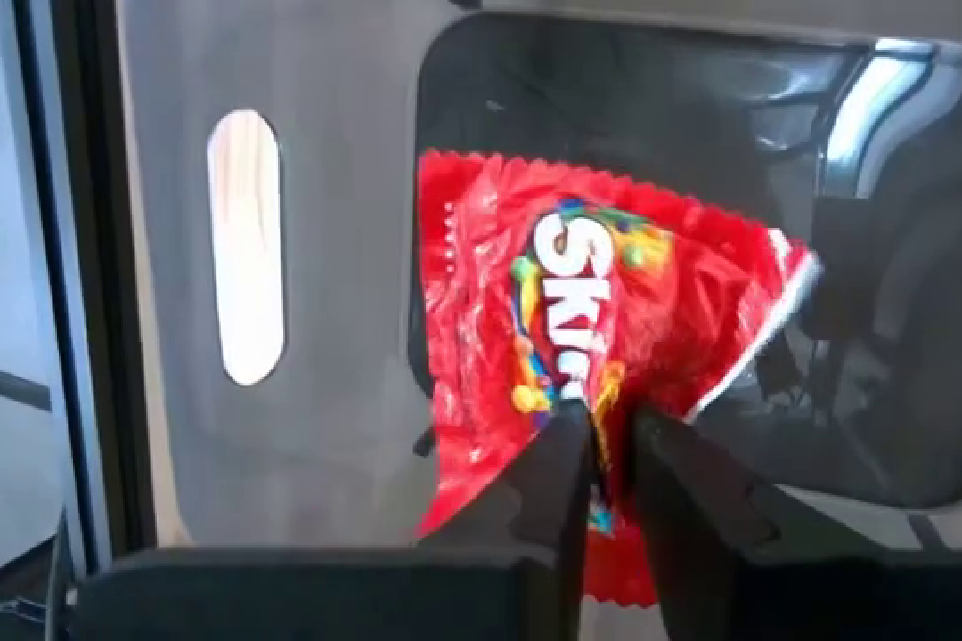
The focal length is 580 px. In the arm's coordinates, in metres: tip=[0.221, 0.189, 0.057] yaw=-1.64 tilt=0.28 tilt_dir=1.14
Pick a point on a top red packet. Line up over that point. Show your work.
Top red packet: pixel (611, 292)
Going straight down, the gripper lands at: (612, 426)
Error right in the picture: about 0.000 m
Error up in the picture: about 0.027 m
Picture right, in the arm's axes = (cos(yaw), sin(yaw)) = (cos(-1.64), sin(-1.64)) = (-0.069, -0.998)
Picture up, in the arm's axes = (-sin(yaw), cos(yaw)) = (0.998, -0.069)
Move = error right * picture right + error up * picture up = 0.000 * (-0.069, -0.998) + 0.027 * (0.998, -0.069) = (0.027, -0.002) m
Target = tip + move = (0.221, 0.189) + (0.027, -0.002) = (0.248, 0.187) m
Length of the move = sqrt(0.027^2 + (-0.002)^2) = 0.027 m
Already lined up (within 0.02 m)? 0.027 >= 0.02, so no
